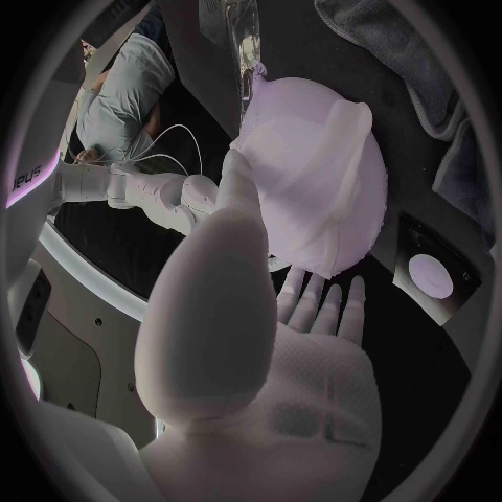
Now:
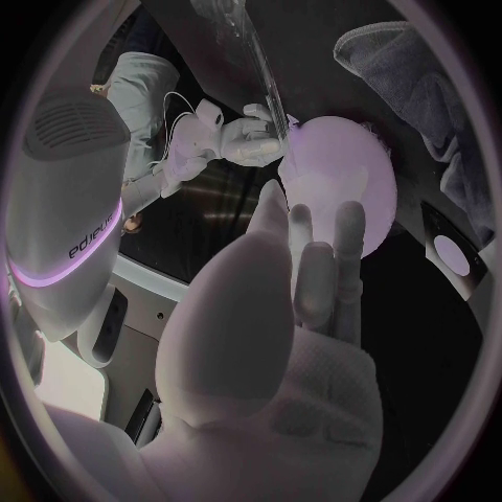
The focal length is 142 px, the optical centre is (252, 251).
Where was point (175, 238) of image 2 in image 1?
[124, 238]
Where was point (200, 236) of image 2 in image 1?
[150, 242]
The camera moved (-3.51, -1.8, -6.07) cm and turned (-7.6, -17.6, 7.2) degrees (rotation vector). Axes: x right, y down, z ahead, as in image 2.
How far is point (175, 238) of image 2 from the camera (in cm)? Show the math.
Match in image 1: (124, 238)
Lens distortion: too large to triangulate
Depth by eye ≈ 131.0 cm
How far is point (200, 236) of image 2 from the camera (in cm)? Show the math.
Match in image 1: (150, 242)
Lens distortion: too large to triangulate
Depth by eye ≈ 134.9 cm
